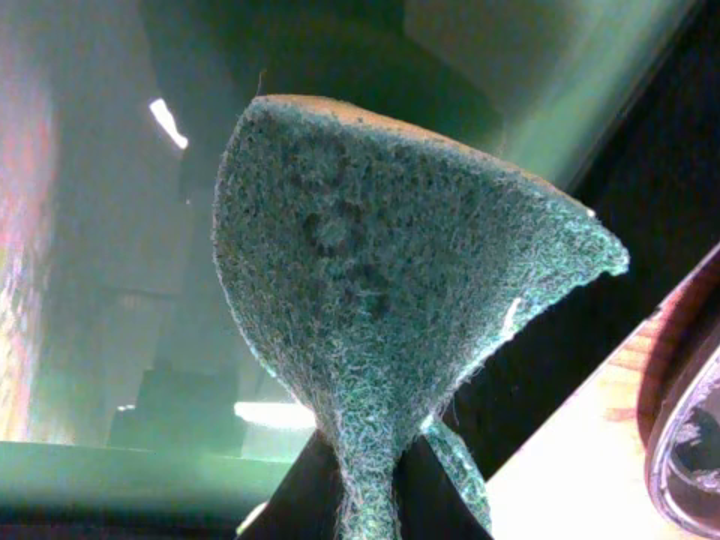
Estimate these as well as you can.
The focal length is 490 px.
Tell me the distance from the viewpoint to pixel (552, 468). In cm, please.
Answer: Approximately 22.5 centimeters.
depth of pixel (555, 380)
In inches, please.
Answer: Maybe 4.4 inches.
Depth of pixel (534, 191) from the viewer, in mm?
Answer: I'd say 72 millimeters.
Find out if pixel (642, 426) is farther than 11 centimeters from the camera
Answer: yes
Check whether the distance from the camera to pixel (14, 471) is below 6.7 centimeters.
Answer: no
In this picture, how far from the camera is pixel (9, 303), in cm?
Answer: It's roughly 11.7 centimeters from the lens.
